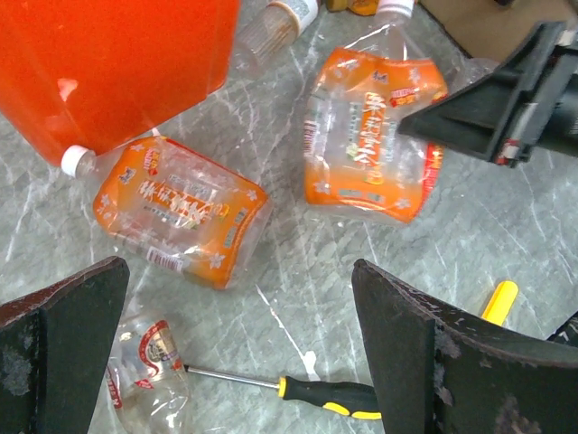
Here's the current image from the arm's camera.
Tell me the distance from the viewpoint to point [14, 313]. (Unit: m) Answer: About 0.083 metres.
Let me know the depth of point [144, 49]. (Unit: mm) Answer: About 322 millimetres.
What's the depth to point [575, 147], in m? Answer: About 0.295 metres.
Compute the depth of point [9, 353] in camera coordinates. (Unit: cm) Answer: About 7.3 centimetres.
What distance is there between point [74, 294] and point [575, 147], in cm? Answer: About 33.4 centimetres.
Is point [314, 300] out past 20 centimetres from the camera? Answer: Yes.
